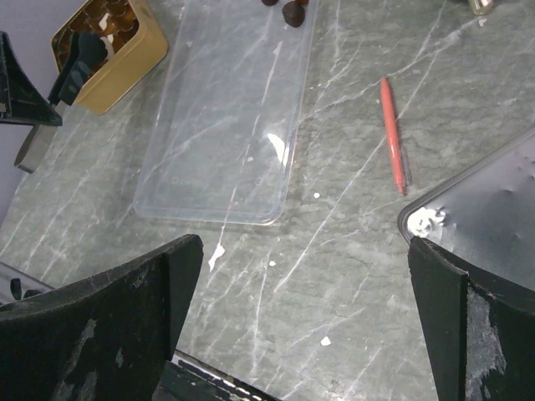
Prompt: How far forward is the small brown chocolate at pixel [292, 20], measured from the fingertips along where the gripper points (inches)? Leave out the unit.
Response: 16.9

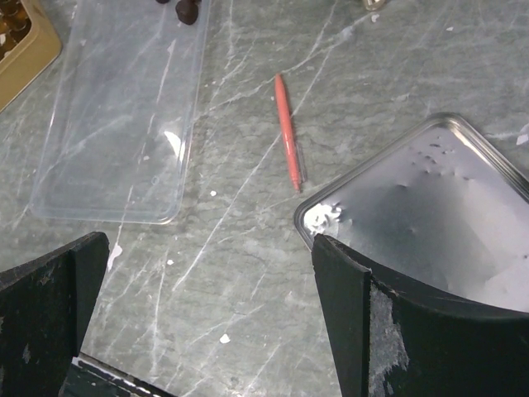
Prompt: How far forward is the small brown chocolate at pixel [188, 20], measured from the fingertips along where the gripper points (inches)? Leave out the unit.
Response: 16.7

